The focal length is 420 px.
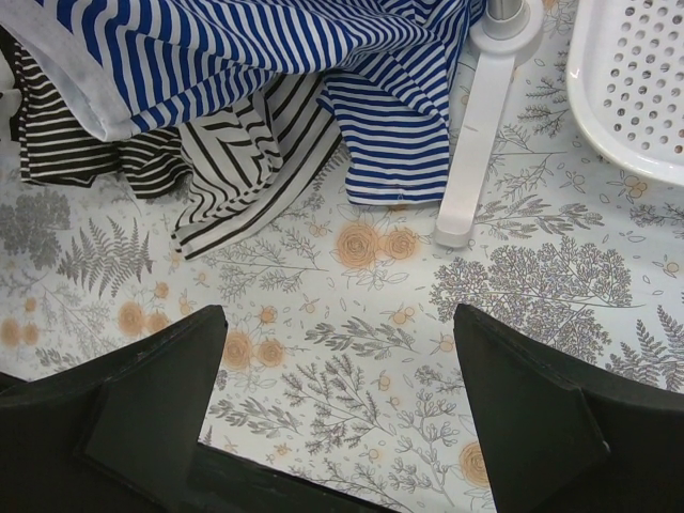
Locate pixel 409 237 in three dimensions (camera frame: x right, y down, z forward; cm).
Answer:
(6.1, -2.1, 38.2)

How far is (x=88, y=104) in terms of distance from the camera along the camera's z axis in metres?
0.188

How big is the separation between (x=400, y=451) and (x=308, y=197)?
254mm

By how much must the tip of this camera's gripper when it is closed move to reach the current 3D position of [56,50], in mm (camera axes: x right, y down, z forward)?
(-116, -105, 21)

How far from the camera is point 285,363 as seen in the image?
42.0 cm

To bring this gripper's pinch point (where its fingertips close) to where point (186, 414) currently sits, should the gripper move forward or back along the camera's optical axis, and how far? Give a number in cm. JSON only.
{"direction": "back", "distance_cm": 3.7}

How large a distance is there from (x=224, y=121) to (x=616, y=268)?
33.2cm

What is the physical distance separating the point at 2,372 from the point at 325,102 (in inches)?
22.43

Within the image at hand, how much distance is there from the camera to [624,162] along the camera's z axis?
0.254 metres

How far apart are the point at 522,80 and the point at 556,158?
0.240 ft

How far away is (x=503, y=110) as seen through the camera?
0.356 metres

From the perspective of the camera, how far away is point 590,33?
0.873ft

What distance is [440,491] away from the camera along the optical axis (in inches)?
14.44

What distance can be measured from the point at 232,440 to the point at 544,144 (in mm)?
413

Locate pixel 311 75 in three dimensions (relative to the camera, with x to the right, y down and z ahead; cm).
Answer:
(-3.0, -18.2, 41.0)

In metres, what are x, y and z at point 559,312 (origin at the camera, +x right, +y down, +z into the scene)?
(0.176, 0.042, 0.339)

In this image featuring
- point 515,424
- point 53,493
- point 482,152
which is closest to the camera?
point 53,493

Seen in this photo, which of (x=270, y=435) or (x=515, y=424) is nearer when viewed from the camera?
(x=515, y=424)

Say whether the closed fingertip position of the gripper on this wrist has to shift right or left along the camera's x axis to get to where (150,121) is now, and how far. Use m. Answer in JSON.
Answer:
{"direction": "left", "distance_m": 0.094}

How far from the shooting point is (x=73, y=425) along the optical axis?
6.6cm

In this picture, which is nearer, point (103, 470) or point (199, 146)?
point (103, 470)

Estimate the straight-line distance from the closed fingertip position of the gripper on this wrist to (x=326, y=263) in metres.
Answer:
0.260

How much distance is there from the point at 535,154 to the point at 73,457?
1.207 ft

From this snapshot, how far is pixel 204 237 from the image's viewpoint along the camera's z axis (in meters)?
0.456

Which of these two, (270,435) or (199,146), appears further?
(270,435)

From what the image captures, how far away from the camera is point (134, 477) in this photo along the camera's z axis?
8.5cm

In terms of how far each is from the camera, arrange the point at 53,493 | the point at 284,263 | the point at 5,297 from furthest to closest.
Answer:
1. the point at 5,297
2. the point at 284,263
3. the point at 53,493
